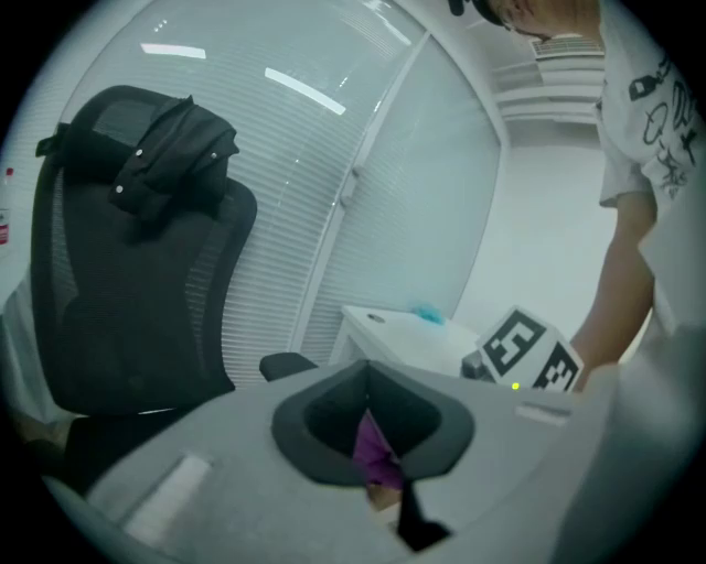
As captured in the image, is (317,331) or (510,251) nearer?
(317,331)

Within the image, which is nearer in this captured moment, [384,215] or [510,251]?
[384,215]

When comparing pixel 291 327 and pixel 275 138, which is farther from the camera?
pixel 291 327

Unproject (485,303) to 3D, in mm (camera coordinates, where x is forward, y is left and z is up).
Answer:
(1029, -914, -172)

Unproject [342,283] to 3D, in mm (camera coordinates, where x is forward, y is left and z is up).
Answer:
(588, 58, -14)

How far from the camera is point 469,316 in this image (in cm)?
109.0

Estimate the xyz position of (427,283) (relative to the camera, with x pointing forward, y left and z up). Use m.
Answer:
(0.855, -0.366, -0.021)

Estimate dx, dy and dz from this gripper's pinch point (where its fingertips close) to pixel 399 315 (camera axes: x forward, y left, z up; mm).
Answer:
(599, -171, -104)

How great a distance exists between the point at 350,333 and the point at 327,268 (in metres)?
0.23

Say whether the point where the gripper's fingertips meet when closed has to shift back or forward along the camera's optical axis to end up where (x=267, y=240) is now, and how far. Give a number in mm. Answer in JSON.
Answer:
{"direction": "forward", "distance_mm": 318}

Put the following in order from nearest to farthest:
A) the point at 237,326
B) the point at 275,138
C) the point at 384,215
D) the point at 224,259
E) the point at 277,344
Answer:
the point at 224,259, the point at 275,138, the point at 237,326, the point at 277,344, the point at 384,215

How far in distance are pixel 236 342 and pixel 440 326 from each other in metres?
0.86

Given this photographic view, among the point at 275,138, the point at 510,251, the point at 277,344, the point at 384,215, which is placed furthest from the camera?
the point at 510,251

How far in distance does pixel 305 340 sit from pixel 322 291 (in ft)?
0.66

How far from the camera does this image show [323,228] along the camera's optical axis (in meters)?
0.50

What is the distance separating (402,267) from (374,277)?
0.15m

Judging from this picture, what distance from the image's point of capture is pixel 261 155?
0.35 metres

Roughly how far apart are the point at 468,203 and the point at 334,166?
86.8 centimetres

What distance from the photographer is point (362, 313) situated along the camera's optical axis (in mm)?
576

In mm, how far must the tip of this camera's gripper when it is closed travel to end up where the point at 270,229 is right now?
449

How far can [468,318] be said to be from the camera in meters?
1.09

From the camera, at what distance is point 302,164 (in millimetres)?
410

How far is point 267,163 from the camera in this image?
0.36 meters

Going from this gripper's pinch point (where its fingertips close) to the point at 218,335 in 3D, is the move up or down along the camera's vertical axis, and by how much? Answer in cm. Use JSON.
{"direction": "down", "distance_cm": 7.2}

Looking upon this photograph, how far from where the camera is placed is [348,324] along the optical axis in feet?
1.79

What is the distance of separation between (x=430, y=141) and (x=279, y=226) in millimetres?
754

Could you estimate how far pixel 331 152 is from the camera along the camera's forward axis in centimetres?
43.6
